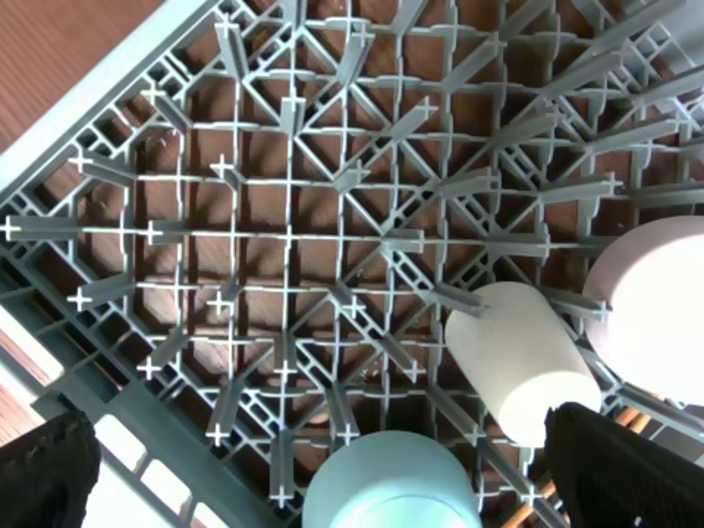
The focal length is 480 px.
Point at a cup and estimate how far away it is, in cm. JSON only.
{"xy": [521, 361], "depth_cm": 26.7}
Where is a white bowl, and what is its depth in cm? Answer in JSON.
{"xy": [691, 317], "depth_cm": 27.0}
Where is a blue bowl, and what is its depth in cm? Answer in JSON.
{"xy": [392, 484], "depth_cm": 27.9}
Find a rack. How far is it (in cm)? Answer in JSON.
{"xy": [253, 220], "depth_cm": 34.5}
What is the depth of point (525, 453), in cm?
37.1
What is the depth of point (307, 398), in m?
0.355
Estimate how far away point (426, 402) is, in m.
0.361
